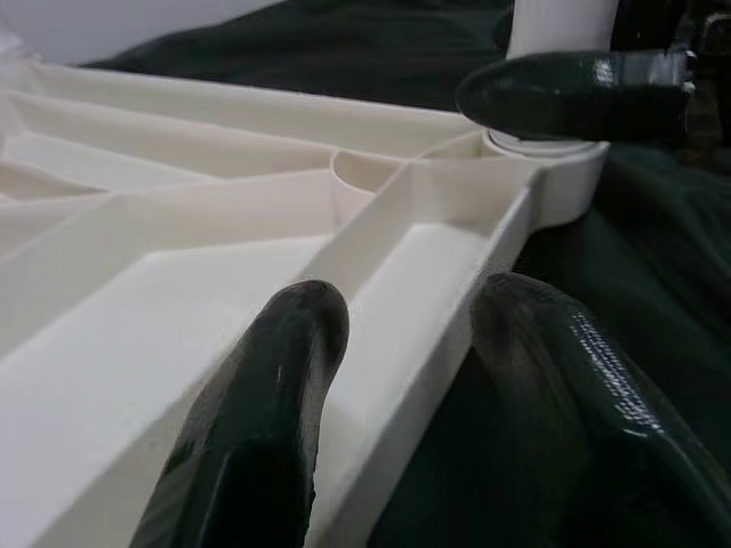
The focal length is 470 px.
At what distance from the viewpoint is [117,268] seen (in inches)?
7.48

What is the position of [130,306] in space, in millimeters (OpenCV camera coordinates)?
(-90, 12, 175)

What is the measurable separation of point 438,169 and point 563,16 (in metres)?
0.067

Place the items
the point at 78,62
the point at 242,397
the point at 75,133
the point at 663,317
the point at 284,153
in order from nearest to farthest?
the point at 242,397, the point at 663,317, the point at 284,153, the point at 75,133, the point at 78,62

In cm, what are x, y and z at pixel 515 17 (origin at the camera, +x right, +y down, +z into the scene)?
(5.3, -9.3, 16.7)

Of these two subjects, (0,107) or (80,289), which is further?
(0,107)

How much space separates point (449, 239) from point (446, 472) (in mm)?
93

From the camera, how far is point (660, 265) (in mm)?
181

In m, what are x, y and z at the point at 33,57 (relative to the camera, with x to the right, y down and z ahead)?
(-0.236, -0.152, 0.325)

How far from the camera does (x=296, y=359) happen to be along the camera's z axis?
0.220 ft

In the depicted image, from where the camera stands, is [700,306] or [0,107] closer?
[700,306]

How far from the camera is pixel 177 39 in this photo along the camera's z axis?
44.2cm

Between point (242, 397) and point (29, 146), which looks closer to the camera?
point (242, 397)

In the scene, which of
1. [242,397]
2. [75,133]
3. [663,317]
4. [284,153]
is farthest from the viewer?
[75,133]

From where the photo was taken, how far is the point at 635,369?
6.3cm

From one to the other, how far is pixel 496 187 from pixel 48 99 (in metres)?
0.296

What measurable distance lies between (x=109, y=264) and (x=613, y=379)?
0.617 feet

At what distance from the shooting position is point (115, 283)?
7.34 inches

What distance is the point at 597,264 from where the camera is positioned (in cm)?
18.6

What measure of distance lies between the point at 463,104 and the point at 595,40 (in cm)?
4.6

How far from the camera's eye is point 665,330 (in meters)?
0.161

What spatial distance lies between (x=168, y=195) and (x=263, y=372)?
15.6 cm

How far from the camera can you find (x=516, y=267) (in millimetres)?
188
